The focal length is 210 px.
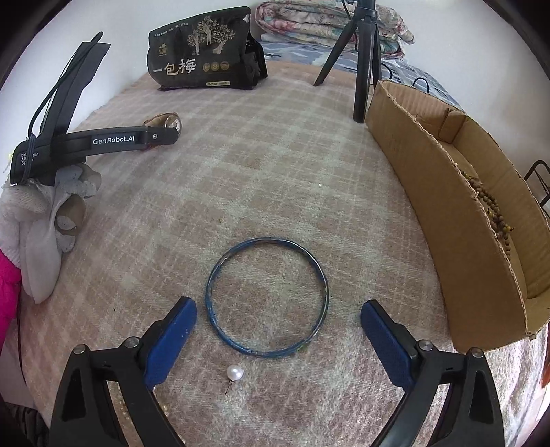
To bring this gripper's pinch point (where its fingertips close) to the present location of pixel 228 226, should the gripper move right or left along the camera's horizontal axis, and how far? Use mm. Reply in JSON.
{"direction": "left", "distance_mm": 33}

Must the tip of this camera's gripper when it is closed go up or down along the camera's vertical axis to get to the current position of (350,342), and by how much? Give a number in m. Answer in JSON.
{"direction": "down", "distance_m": 0.021}

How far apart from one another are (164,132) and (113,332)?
0.182 metres

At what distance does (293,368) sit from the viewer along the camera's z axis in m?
0.096

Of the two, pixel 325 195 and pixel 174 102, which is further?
pixel 174 102

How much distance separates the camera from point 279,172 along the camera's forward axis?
0.537 feet

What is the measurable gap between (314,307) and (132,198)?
0.170 m

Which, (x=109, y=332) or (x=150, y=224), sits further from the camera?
(x=150, y=224)

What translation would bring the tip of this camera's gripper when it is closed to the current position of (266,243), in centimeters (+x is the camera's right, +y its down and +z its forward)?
(-0.7, -3.3, 0.2)

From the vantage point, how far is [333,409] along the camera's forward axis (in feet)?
0.269

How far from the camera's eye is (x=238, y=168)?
16.7cm

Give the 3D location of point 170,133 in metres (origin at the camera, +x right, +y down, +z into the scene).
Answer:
(-0.108, -0.108, 0.178)

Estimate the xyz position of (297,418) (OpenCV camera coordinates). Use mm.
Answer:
(11, 94, 81)

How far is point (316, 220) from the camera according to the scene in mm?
140

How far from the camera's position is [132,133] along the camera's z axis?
0.392 ft

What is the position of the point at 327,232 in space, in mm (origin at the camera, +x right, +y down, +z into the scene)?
(33, -4, 135)

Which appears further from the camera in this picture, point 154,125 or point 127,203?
point 154,125

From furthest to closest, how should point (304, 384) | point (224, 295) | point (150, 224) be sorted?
point (150, 224) → point (224, 295) → point (304, 384)

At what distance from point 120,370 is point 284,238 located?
0.113 m

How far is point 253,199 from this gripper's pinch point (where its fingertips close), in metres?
0.070

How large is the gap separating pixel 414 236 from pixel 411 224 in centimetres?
1.1

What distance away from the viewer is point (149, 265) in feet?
0.405

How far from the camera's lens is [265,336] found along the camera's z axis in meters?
0.104

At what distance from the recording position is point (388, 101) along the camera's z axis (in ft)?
0.440

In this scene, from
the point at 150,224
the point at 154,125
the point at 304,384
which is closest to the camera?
the point at 304,384

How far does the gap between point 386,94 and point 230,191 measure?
0.161m

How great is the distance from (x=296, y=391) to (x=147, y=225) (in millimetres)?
149
